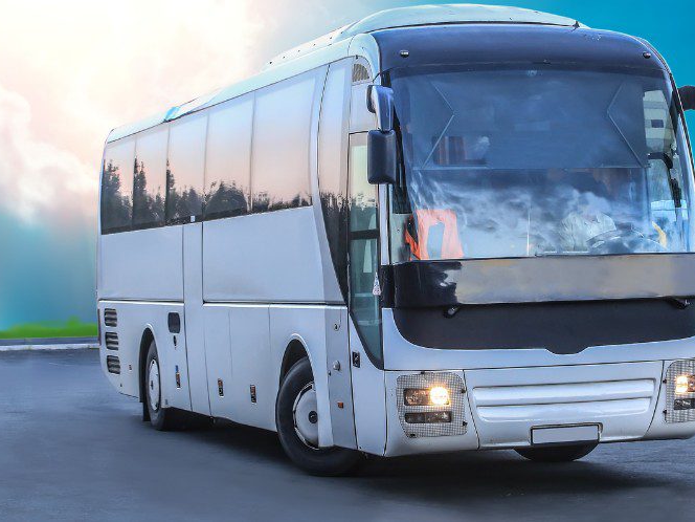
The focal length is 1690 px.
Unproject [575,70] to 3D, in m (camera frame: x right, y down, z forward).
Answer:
(1.61, -1.34, 11.93)

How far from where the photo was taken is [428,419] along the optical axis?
11.2 metres

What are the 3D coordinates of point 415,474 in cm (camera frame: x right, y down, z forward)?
(53, 167, 1326)

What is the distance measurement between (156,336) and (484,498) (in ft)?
22.6

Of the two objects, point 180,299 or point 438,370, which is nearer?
point 438,370

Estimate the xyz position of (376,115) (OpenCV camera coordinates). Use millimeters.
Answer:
(200, -1006, 11750)

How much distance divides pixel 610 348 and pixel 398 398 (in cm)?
150

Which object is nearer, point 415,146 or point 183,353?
point 415,146

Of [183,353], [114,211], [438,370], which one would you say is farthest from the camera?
[114,211]

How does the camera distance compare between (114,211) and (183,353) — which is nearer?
(183,353)

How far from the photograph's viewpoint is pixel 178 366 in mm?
16908

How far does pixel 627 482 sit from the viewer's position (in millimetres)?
12276

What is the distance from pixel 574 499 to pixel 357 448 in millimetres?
1603

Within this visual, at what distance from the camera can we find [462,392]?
36.6ft

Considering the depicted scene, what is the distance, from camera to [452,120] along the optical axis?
38.0 feet

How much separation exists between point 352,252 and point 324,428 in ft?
4.52

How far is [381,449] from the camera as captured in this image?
1148 centimetres

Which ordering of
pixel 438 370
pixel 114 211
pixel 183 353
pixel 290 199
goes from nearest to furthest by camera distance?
pixel 438 370 < pixel 290 199 < pixel 183 353 < pixel 114 211

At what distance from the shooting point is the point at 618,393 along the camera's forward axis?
37.6 ft

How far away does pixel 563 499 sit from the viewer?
448 inches

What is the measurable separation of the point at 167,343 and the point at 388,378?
627 centimetres

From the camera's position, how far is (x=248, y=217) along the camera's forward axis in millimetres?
14559

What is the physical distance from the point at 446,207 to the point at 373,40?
1.51 m
